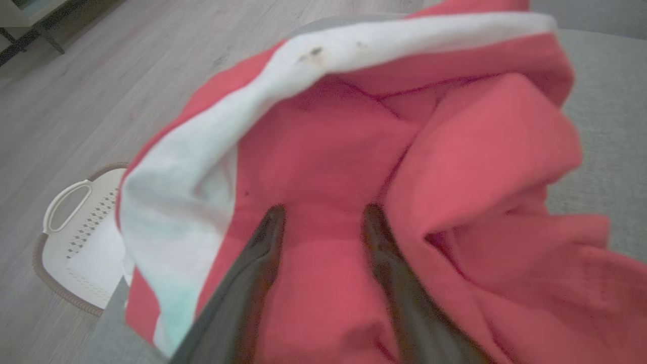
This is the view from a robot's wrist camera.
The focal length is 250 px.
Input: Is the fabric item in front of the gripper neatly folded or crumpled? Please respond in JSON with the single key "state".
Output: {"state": "crumpled"}
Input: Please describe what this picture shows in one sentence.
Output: A gripper with two dark fingers is positioned over a crumpled red and white piece of fabric lying on a grey surface.
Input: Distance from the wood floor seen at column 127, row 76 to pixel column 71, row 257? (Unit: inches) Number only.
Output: 30.5
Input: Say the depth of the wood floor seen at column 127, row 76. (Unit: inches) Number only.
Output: 35.8
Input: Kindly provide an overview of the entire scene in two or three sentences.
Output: A red fabric item with a white band lies bunched up on a grey surface, with the two dark fingers of a gripper extending over it from the bottom of the view. To the left, a light-coloured basket with a handle and small holes stands on a greyish wood-look floor. Part of a piece of furniture with legs is visible in the upper left corner.
